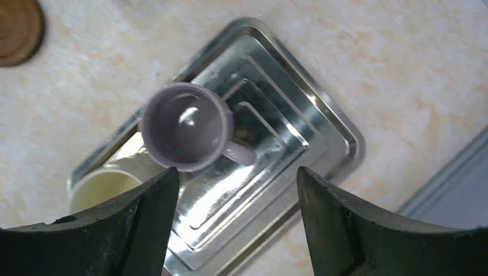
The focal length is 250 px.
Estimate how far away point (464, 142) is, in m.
0.357
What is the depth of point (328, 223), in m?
0.097
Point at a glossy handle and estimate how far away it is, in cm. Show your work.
Location: (236, 152)
Edges: (225, 147), (255, 161)
Size in pixels = √((255 - 225)² + (161 - 147)²) = 33 px
Physical size ≈ 3.7 cm
Depth = focal length · physical size / size in pixels = 250 · 3.7 / 33 = 28.0 cm
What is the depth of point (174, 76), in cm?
33.4
